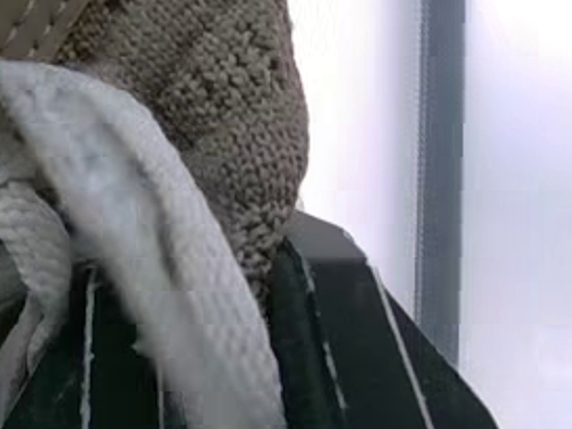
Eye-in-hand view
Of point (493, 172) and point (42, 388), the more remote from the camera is point (493, 172).
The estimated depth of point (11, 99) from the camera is 7.0cm.
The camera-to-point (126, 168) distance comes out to 6.9cm.
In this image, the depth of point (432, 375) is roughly 7.1cm.
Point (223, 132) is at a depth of 8.4cm.
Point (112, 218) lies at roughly 6.7cm from the camera.
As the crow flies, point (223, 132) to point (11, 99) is 2.3cm.
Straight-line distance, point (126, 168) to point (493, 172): 60.0cm.
